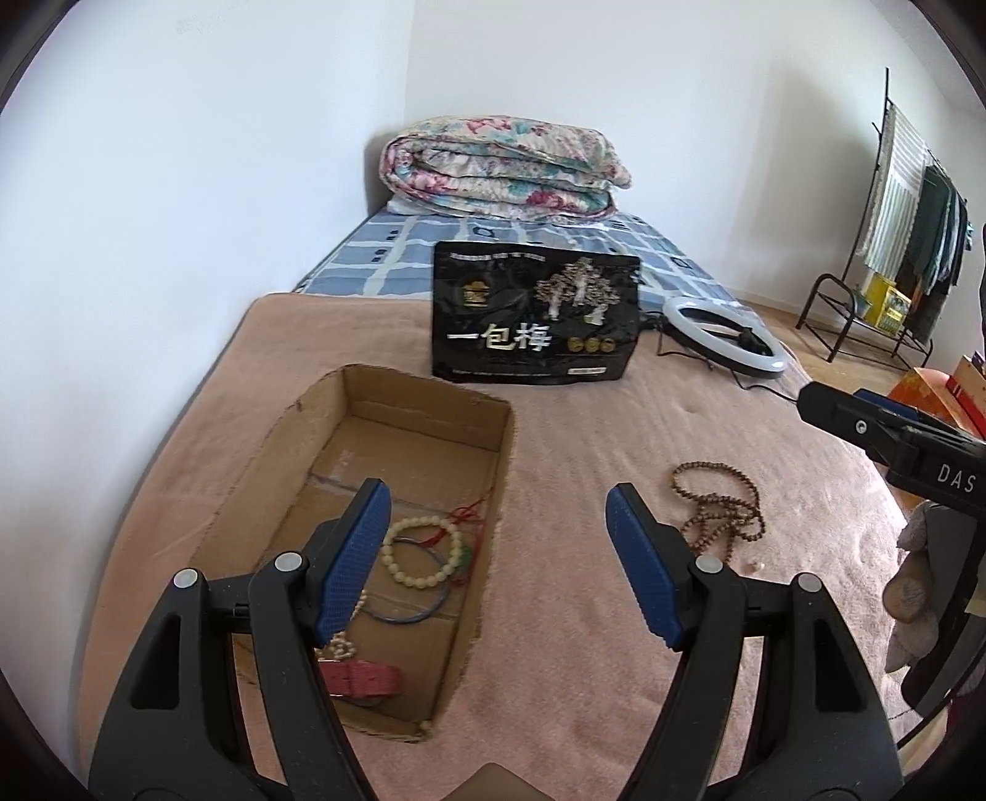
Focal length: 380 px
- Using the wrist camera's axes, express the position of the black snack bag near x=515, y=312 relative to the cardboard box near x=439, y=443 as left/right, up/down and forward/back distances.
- right by 7.2 centimetres, up by 13.1 centimetres, forward by 5.8 centimetres
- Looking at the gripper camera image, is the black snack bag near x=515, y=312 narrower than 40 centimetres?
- yes
